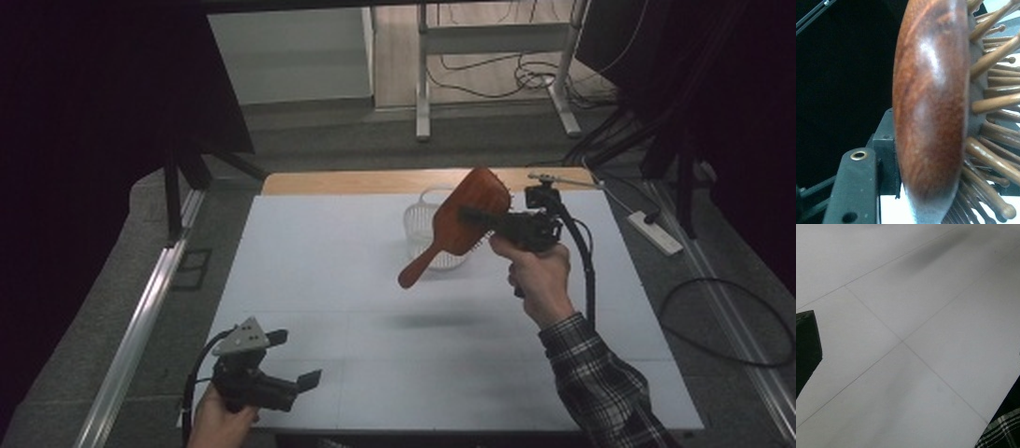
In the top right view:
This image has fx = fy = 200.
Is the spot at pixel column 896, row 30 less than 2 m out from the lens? Yes.
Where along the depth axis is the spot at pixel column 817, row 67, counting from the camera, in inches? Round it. 44 in.
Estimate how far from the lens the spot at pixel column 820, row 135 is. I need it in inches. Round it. 48 in.
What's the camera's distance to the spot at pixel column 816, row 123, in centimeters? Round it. 118 cm.
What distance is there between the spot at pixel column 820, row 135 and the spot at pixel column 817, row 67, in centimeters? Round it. 39 cm.
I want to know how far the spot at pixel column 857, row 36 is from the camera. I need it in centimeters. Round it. 117 cm.
